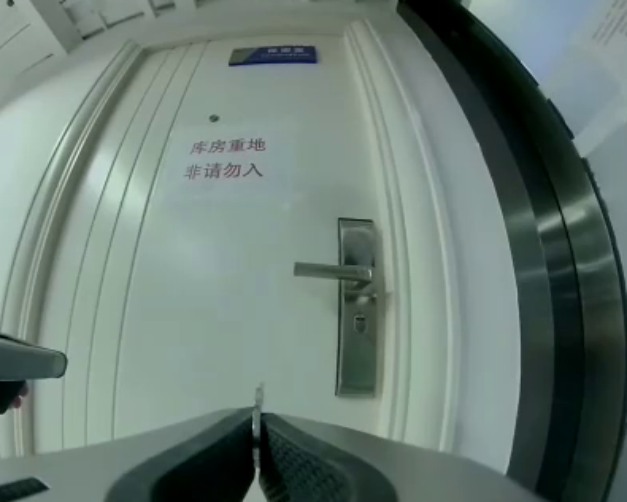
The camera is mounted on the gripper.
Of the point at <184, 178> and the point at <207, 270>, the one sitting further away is the point at <184, 178>.
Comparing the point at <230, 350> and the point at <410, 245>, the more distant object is the point at <410, 245>.
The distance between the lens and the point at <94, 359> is 34cm.
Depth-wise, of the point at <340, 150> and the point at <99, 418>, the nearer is the point at <99, 418>.
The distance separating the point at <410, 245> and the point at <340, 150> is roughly 29cm.
